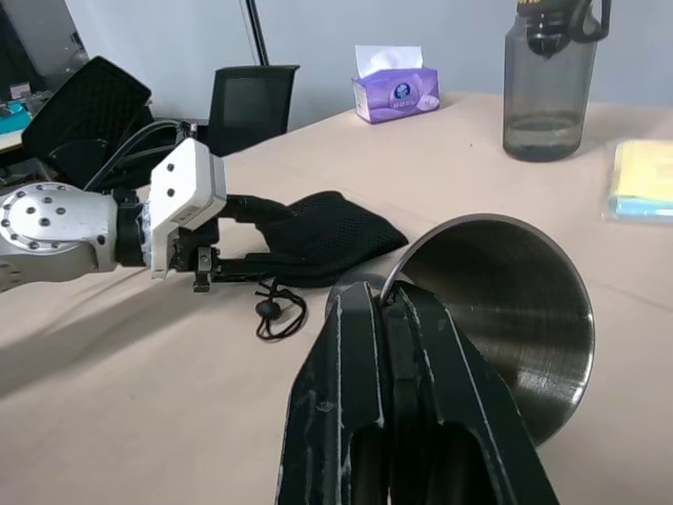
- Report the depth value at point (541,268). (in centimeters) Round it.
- ~11 centimeters
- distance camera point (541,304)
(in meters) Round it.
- ~0.12 meters
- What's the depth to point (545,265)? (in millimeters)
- ~109 millimeters
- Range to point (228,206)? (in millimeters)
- ~303 millimeters
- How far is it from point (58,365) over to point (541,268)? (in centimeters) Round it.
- ~33 centimeters
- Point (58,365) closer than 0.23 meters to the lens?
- nope
